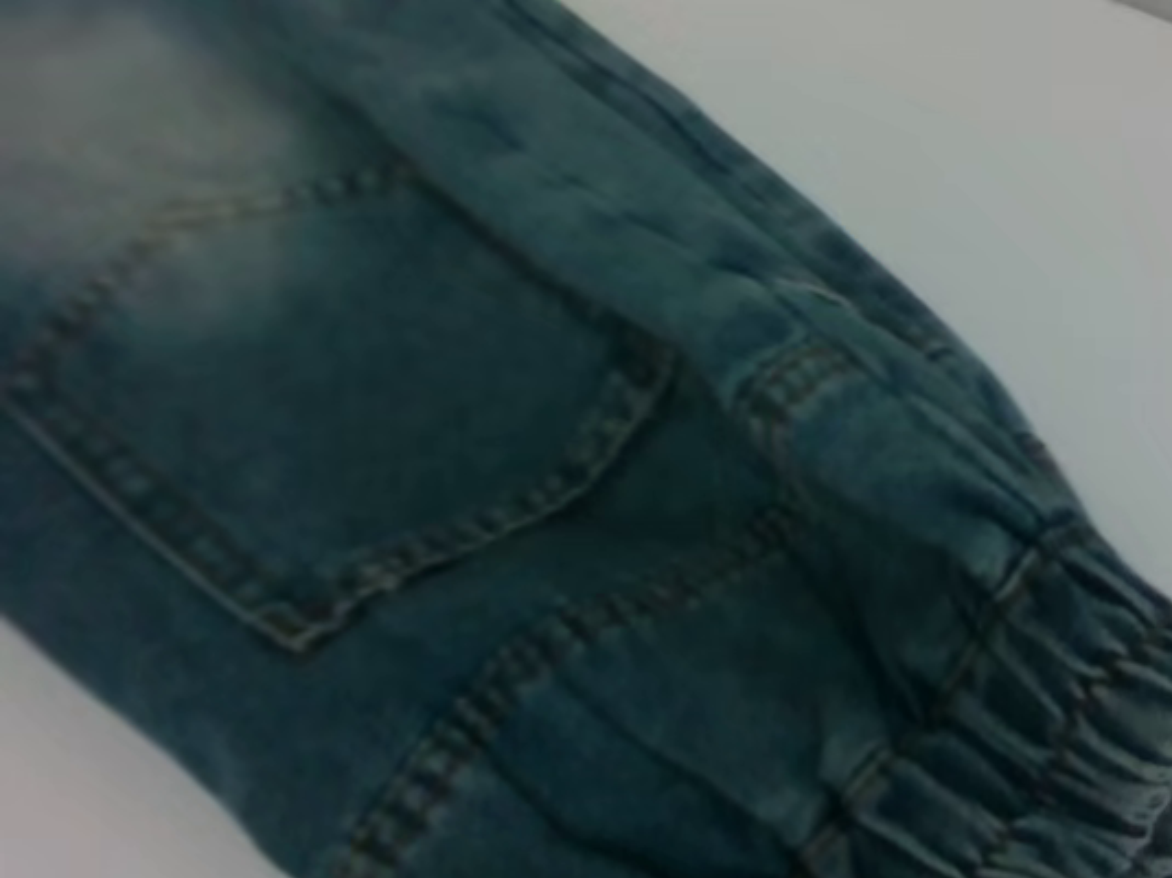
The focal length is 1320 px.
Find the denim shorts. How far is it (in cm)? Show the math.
Position in the image: (533, 408)
Opposite edges: (270, 855), (818, 211)
Size in the image = sqrt((818 - 270)^2 + (855 - 211)^2) = 846 px
Physical size ≈ 19.4 cm
Depth = focal length * physical size / size in the image = 1320 * 19.4 / 846 = 30.3 cm
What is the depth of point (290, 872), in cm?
26.4
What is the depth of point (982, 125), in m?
0.35
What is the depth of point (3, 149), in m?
0.34
